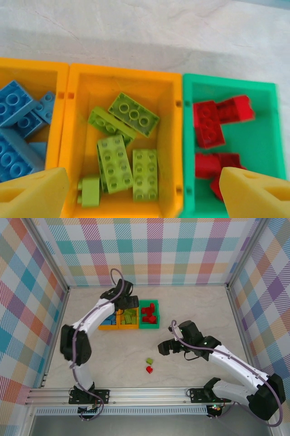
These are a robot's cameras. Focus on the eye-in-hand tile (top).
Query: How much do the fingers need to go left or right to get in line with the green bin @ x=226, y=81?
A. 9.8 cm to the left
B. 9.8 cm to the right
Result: B
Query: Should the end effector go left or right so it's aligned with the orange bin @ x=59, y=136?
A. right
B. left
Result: B
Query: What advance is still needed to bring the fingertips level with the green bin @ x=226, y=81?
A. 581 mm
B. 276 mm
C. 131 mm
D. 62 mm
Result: C
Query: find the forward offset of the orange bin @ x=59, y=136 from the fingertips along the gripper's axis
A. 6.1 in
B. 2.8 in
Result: B
